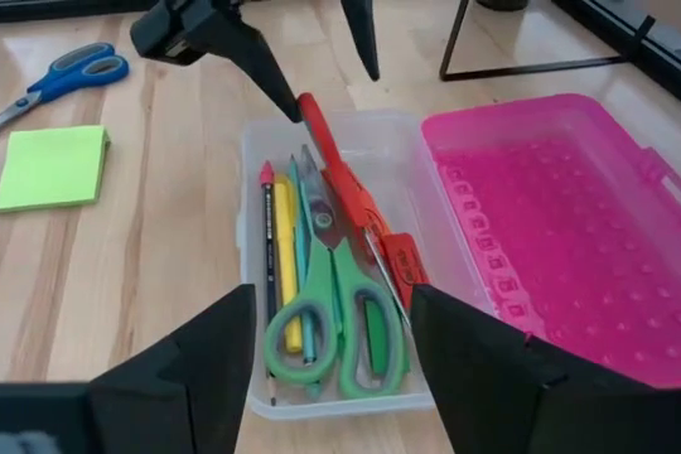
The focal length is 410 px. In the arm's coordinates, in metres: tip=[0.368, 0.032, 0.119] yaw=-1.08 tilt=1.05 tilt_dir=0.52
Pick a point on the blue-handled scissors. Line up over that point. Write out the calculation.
Blue-handled scissors: pixel (87, 67)
Going straight down, the gripper lands at: (325, 408)
Offset right in the picture ≈ -0.228 m
Offset up in the picture ≈ 0.334 m
Picture right, in the arm's axes = (cos(yaw), sin(yaw)) = (cos(-1.08), sin(-1.08)) = (0.471, -0.882)
Picture up, in the arm's axes = (-sin(yaw), cos(yaw)) = (0.882, 0.471)
Move = offset right · picture right + offset up · picture up = -0.228 · (0.471, -0.882) + 0.334 · (0.882, 0.471) = (0.187, 0.358) m
New position = tip + move = (0.368, 0.032) + (0.187, 0.358) = (0.555, 0.390) m
Distance to move = √(0.187² + 0.358²) = 0.404 m
Lined up to begin with (within 0.02 m)? 0.404 ≥ 0.02, so no
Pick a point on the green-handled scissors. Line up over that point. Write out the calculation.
Green-handled scissors: pixel (337, 285)
Going straight down, the gripper lands at: (325, 408)
Offset right in the picture ≈ 0.011 m
Offset up in the picture ≈ 0.074 m
Picture right, in the arm's axes = (cos(yaw), sin(yaw)) = (cos(-1.08), sin(-1.08)) = (0.471, -0.882)
Picture up, in the arm's axes = (-sin(yaw), cos(yaw)) = (0.882, 0.471)
Move = offset right · picture right + offset up · picture up = 0.011 · (0.471, -0.882) + 0.074 · (0.882, 0.471) = (0.070, 0.025) m
New position = tip + move = (0.368, 0.032) + (0.070, 0.025) = (0.438, 0.057) m
Distance to move = √(0.070² + 0.025²) = 0.074 m
Lined up to begin with (within 0.02 m)? 0.074 ≥ 0.02, so no
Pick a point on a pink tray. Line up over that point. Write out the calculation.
Pink tray: pixel (573, 202)
Going straight down, the gripper lands at: (325, 408)
Offset right in the picture ≈ 0.192 m
Offset up in the picture ≈ 0.152 m
Picture right, in the arm's axes = (cos(yaw), sin(yaw)) = (cos(-1.08), sin(-1.08)) = (0.471, -0.882)
Picture up, in the arm's axes = (-sin(yaw), cos(yaw)) = (0.882, 0.471)
Move = offset right · picture right + offset up · picture up = 0.192 · (0.471, -0.882) + 0.152 · (0.882, 0.471) = (0.224, -0.098) m
New position = tip + move = (0.368, 0.032) + (0.224, -0.098) = (0.592, -0.066) m
Distance to move = √(0.224² + (-0.098)²) = 0.244 m
Lined up to begin with (within 0.02 m)? 0.244 ≥ 0.02, so no
